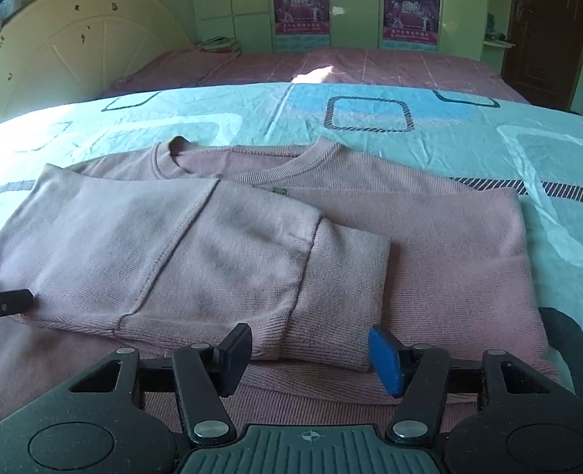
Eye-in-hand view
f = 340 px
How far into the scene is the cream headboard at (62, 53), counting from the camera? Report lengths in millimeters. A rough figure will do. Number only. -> 1026
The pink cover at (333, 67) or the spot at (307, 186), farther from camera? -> pink cover at (333, 67)
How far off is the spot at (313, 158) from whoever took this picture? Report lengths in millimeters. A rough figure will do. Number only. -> 305
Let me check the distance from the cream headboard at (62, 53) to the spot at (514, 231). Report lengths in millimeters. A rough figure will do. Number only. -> 1601
